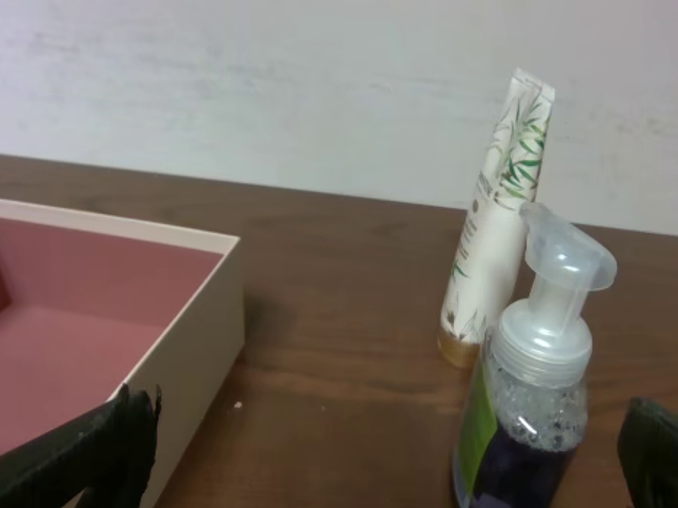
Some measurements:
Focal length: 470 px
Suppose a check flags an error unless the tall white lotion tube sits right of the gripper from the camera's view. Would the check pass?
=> yes
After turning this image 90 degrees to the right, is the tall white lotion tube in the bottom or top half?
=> bottom
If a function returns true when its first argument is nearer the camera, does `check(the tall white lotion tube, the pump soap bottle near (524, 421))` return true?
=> no
